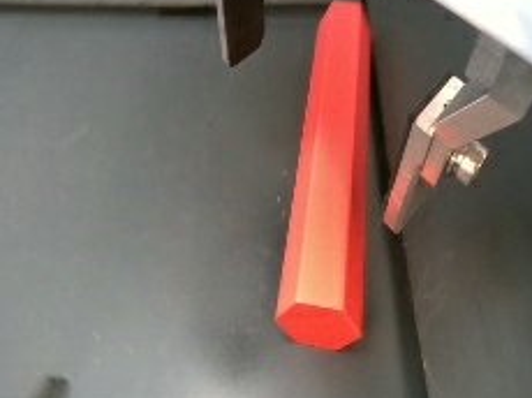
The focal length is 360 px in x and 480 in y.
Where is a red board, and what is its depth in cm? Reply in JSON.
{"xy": [322, 290], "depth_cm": 12.9}
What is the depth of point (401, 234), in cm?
17.5
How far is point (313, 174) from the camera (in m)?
0.154
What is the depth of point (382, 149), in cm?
20.0
